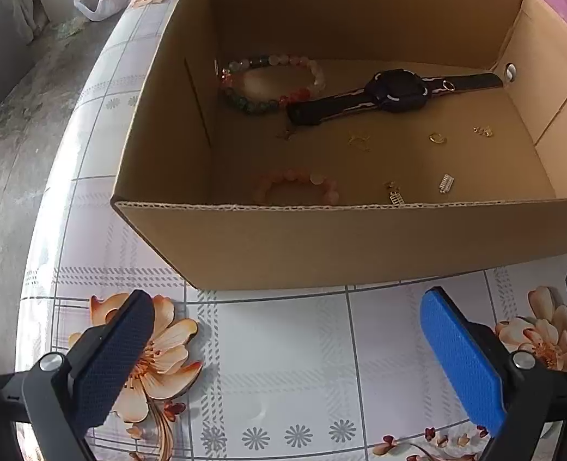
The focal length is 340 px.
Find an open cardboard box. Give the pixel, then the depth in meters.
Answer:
(395, 241), 0.126 meters

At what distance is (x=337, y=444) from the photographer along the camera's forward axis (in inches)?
6.44

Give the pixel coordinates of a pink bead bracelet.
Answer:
[297, 186]

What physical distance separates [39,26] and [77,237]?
1.802m

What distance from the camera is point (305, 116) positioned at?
25.0cm

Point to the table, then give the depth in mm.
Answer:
(286, 377), 181 mm

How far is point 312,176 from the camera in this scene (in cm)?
22.6

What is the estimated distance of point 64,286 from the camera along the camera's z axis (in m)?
0.199

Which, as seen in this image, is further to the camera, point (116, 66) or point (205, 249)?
point (116, 66)

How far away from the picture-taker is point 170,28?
0.142m

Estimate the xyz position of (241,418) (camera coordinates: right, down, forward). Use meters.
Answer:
(-0.024, 0.110, 0.171)

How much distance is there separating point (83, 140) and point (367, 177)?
0.244 metres

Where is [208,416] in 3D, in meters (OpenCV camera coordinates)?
(-0.044, 0.110, 0.171)

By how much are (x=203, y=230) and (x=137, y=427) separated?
0.146 meters

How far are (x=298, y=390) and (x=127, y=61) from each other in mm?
346

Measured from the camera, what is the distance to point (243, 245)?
12.6 centimetres

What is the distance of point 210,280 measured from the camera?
0.589 feet

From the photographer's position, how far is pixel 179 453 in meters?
0.160

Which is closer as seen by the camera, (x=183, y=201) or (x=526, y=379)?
(x=526, y=379)

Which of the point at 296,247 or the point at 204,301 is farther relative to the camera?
the point at 204,301
